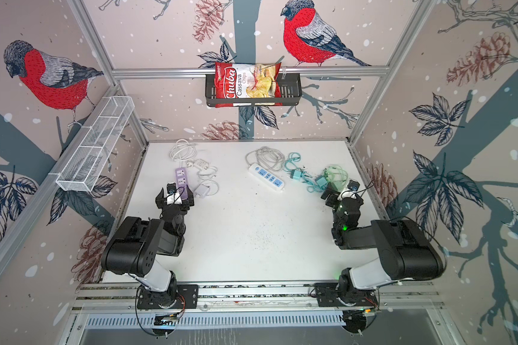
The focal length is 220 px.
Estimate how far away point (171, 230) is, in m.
0.709
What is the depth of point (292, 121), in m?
1.213
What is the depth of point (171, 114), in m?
1.151
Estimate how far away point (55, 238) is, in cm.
67.7
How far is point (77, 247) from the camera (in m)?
0.769
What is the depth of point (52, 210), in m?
0.669
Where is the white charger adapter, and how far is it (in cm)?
(201, 163), 111.1 cm
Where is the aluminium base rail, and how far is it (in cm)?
(98, 307), 73.5 cm
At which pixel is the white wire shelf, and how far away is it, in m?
(83, 167), 0.724 m
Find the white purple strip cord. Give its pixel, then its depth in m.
(185, 151), 1.187 m
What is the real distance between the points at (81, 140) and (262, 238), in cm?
75.4
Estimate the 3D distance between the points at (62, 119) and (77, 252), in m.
0.460
